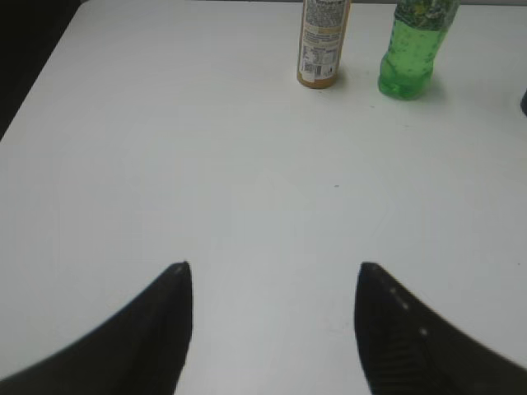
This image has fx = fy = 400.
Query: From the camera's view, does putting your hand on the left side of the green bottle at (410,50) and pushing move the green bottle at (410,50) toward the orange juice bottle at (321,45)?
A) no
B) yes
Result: A
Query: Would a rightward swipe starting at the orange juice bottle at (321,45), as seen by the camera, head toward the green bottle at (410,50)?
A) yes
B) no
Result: A
